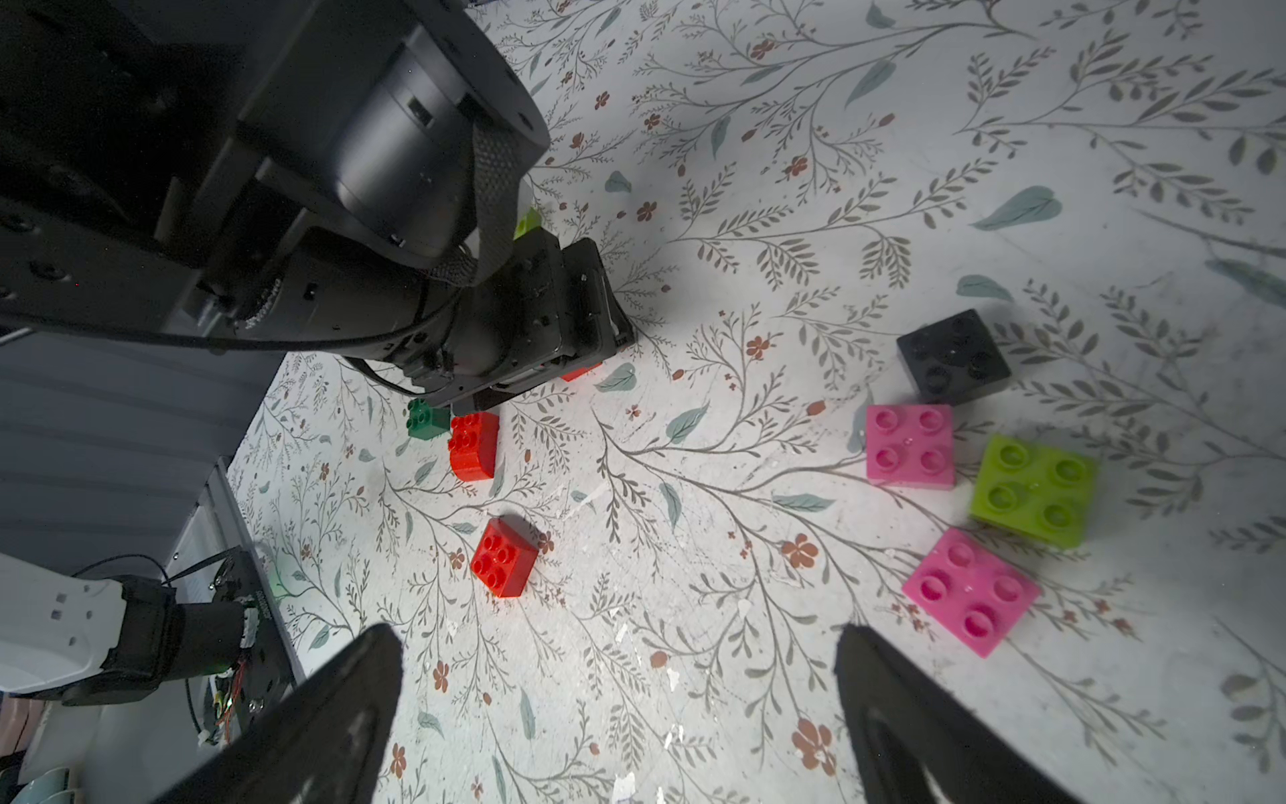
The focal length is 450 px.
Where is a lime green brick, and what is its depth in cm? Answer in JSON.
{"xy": [1033, 492], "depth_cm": 16.8}
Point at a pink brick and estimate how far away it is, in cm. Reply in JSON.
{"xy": [966, 587], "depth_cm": 17.0}
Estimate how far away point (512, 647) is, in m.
0.296
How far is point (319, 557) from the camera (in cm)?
45.0
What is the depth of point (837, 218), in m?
0.259
